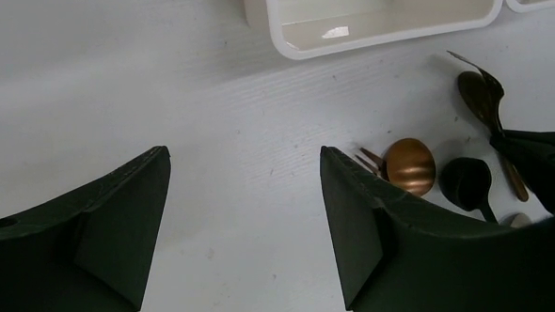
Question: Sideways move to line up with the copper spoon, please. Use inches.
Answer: Right by 5.6 inches.

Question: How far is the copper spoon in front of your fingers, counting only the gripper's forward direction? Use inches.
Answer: 3.4 inches.

